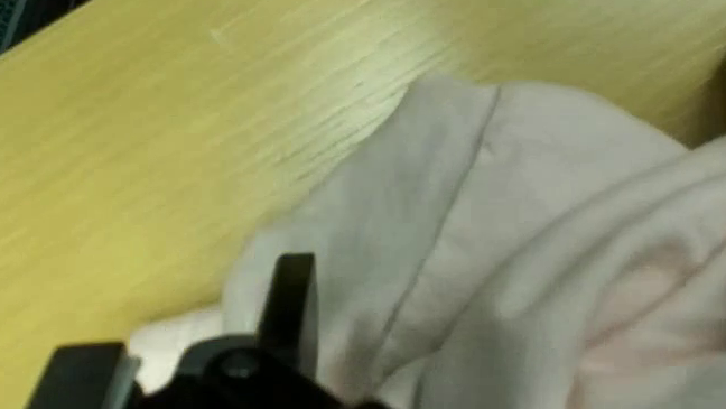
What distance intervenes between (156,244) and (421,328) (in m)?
0.10

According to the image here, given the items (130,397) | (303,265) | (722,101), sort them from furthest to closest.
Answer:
(722,101), (303,265), (130,397)

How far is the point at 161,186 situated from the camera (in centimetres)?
25.8

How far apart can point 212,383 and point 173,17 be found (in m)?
0.17

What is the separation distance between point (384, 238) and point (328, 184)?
0.02m

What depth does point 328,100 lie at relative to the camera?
0.25 m

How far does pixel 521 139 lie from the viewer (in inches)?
7.80

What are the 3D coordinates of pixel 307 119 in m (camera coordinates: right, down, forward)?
(-0.017, -0.026, 0.251)

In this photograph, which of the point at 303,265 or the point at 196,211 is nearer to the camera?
the point at 303,265

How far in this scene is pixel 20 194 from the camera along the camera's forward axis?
26.4cm

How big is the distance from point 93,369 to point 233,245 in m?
0.14

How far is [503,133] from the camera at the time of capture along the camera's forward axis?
0.20 metres

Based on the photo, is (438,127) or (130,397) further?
(438,127)

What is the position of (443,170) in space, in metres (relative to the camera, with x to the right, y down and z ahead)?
(0.020, -0.008, 0.202)

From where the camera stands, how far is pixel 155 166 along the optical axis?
258mm

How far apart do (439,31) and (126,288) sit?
4.91 inches

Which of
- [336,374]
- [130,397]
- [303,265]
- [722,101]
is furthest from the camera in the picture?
[722,101]

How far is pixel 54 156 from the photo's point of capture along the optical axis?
26.3 cm

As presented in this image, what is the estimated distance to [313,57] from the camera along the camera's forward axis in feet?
0.82

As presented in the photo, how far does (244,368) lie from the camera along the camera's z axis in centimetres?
11.4

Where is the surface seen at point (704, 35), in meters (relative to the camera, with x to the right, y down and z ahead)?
(0.099, -0.049, 0.234)

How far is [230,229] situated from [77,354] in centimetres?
13.9

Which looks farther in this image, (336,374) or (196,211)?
(196,211)
